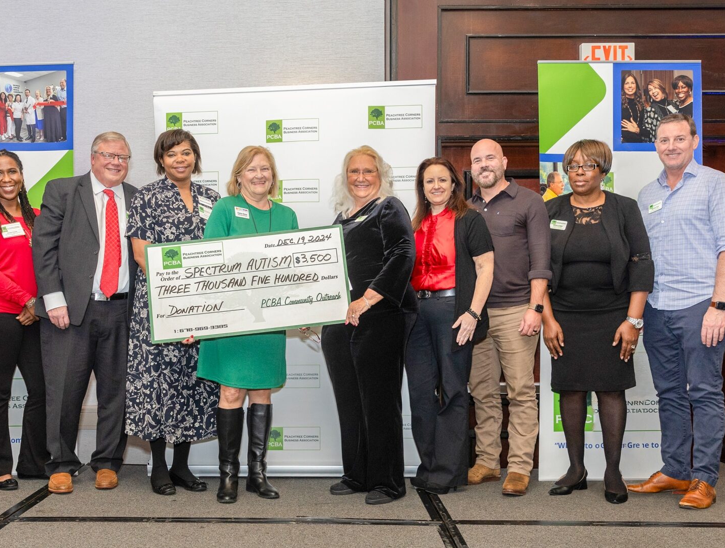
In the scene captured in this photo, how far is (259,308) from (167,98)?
4.47 ft

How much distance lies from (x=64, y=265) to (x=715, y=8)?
12.0 ft

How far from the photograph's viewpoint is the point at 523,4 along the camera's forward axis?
3931 mm

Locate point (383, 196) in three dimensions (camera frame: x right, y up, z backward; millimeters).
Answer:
(90, 339, -3098)

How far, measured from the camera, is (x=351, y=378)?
121 inches

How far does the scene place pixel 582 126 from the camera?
3.56m

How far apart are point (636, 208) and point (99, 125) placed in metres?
2.99

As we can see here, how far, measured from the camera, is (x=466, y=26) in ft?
12.9

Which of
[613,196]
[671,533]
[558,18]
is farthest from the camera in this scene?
[558,18]

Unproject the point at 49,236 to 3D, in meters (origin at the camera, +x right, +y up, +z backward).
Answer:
(-1.45, 0.17, -3.17)

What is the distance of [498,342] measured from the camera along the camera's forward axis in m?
3.31

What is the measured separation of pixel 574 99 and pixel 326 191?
4.31ft

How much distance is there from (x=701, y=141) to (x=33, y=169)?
3587mm

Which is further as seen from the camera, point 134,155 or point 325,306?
point 134,155

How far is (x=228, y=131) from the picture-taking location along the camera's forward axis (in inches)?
141

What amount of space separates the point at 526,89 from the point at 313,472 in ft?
7.83

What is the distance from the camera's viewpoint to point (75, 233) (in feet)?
10.4

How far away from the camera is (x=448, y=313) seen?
3.11 m

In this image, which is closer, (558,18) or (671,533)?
(671,533)

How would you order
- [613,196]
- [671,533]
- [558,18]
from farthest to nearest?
1. [558,18]
2. [613,196]
3. [671,533]

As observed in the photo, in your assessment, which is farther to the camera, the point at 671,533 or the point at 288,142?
the point at 288,142

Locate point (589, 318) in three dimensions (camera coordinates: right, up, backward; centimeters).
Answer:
(101, -20, -315)

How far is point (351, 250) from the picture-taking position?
3.05m
